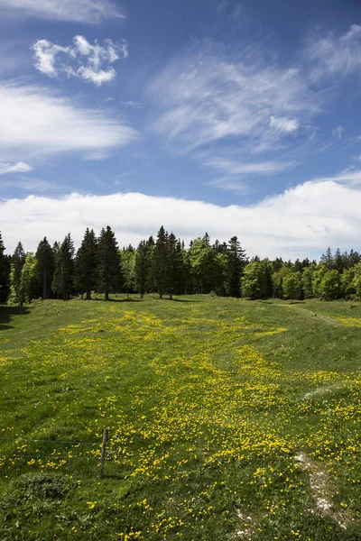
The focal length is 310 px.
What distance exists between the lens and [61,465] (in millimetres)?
15617

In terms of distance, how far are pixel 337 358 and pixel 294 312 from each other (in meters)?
35.3

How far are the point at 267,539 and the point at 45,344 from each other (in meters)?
36.9

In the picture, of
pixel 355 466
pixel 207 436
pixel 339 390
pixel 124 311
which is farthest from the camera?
pixel 124 311

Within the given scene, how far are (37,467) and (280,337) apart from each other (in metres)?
31.8

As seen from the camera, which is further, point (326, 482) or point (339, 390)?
point (339, 390)

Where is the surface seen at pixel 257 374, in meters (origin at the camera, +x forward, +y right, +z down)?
(28.44, 7.09, 9.58)

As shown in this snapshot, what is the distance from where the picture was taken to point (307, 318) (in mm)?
57406

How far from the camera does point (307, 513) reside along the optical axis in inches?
456

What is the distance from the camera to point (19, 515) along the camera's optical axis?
495 inches

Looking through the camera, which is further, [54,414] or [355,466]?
[54,414]

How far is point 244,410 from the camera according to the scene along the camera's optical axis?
21.1 m

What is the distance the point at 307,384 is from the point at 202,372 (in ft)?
31.3

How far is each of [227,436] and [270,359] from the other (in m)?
16.9

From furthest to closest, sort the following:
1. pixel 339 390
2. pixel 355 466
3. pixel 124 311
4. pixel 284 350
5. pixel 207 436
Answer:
1. pixel 124 311
2. pixel 284 350
3. pixel 339 390
4. pixel 207 436
5. pixel 355 466

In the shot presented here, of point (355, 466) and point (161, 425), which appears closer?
point (355, 466)

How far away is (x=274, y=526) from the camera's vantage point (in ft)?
37.1

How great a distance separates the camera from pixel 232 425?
742 inches

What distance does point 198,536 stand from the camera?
11.3m

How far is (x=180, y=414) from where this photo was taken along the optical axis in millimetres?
20812

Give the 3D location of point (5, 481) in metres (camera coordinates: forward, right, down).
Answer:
(14.51, -8.18, 9.92)

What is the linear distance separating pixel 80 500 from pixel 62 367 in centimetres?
1895

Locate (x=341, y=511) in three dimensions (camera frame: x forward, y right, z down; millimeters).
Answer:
(11547, 6009, 9005)
